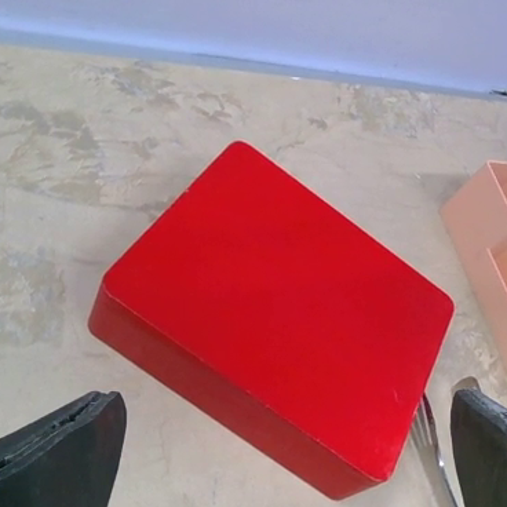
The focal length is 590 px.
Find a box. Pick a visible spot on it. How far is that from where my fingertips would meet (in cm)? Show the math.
Where the fingertips would meet: at (284, 403), depth ≈ 14.8 cm
Box: at (287, 407), depth ≈ 41.0 cm
Forward = object depth − fingertip depth = 41.0 − 14.8 = 26.2 cm
Right of the fingertips ≈ -1.2 cm
Down from the fingertips ≈ 4.7 cm
Total distance = √(forward² + right² + down²) = √(26.2² + (-1.2)² + 4.7²) = 26.6 cm
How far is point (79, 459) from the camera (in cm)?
11.8
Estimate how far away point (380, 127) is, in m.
0.73
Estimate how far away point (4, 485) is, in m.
0.09
